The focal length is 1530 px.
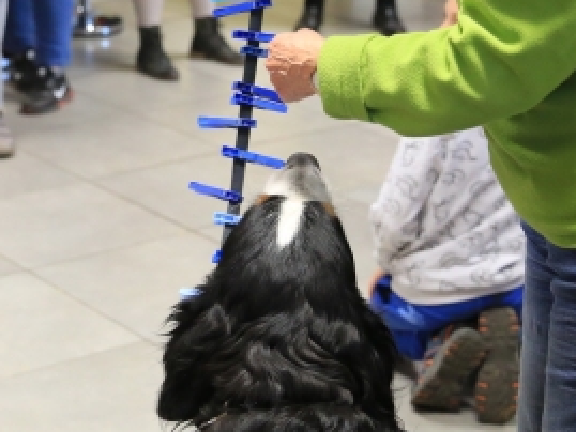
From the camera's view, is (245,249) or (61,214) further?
(61,214)

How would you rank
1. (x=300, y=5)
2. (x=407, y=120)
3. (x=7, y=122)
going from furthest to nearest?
(x=300, y=5) > (x=7, y=122) > (x=407, y=120)

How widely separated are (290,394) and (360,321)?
14 centimetres

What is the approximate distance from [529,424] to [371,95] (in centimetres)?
56

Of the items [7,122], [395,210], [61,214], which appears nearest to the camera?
[395,210]

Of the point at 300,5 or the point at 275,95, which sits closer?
the point at 275,95

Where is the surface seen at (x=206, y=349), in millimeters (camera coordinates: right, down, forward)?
(-102, 166, 1911)

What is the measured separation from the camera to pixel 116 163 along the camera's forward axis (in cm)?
474

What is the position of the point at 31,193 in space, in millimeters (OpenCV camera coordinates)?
(-754, -65, 4453)

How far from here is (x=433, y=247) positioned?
3246mm

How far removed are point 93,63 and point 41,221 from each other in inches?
67.7

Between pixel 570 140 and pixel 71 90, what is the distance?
391cm

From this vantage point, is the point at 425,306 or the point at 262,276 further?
the point at 425,306

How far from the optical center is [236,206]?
219 centimetres

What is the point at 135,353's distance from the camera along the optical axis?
345 cm

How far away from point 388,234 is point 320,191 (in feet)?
4.01

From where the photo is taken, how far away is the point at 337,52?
1695mm

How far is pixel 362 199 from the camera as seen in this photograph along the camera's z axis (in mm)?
4484

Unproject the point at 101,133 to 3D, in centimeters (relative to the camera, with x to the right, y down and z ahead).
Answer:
(-61, -27, 502)

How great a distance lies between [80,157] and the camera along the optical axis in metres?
4.78

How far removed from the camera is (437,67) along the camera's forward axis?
1.63m

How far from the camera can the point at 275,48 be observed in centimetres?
176

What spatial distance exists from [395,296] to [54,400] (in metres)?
0.77
